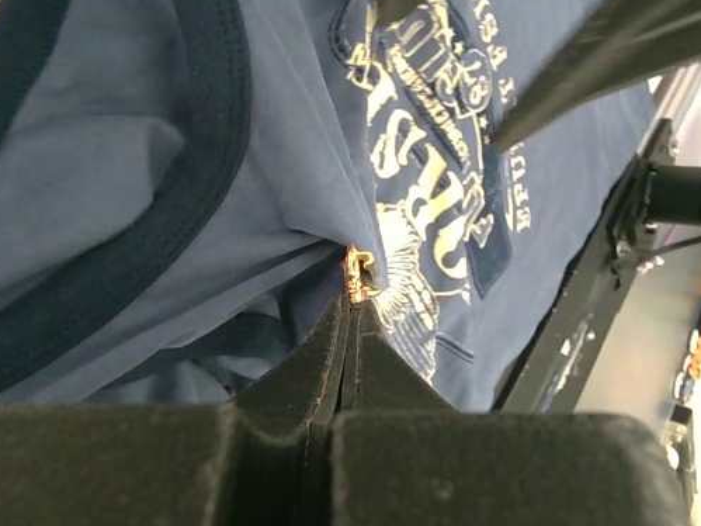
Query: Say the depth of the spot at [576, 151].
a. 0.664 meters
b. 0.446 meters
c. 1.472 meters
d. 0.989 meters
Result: b
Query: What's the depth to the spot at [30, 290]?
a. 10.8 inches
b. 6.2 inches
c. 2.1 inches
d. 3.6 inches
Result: b
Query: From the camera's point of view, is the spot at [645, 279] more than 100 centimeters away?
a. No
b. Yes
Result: a
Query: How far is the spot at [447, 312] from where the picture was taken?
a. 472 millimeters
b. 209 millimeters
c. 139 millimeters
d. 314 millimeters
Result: d
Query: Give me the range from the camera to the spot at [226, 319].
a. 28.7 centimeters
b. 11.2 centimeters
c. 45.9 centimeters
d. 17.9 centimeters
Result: d
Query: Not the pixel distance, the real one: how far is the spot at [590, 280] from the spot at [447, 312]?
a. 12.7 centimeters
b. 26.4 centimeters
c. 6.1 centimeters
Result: b
